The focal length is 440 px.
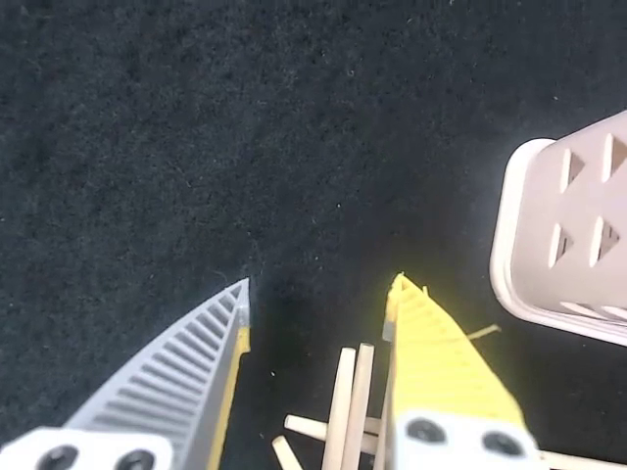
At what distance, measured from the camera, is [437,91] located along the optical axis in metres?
0.172

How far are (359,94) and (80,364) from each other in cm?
12.9

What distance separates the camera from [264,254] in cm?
15.0

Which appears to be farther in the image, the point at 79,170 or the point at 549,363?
the point at 549,363

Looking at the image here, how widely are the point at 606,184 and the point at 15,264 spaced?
17.2 centimetres

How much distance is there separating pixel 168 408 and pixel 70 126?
0.100 metres

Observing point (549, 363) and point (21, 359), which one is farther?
point (549, 363)

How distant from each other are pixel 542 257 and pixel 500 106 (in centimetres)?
6.8

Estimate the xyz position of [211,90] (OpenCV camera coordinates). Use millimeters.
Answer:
(-31, -47, 153)

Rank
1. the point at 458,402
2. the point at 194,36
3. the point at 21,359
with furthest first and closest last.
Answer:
the point at 194,36, the point at 21,359, the point at 458,402

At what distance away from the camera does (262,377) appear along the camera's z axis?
14.5 centimetres

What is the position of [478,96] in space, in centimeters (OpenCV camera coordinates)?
(6.9, -5.2, 17.5)

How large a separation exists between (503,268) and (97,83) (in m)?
0.151

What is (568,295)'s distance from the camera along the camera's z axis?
0.420 feet

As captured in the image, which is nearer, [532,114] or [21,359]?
[21,359]

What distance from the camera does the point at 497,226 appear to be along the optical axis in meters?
0.163

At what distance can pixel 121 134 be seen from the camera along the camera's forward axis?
0.475ft

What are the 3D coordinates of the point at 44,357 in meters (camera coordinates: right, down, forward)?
(-0.076, 0.038, 0.132)

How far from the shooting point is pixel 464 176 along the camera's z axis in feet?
0.556

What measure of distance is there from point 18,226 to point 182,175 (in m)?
0.051

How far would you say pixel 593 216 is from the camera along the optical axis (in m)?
0.125

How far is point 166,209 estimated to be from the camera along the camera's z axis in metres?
0.145

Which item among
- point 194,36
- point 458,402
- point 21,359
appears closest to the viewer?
point 458,402
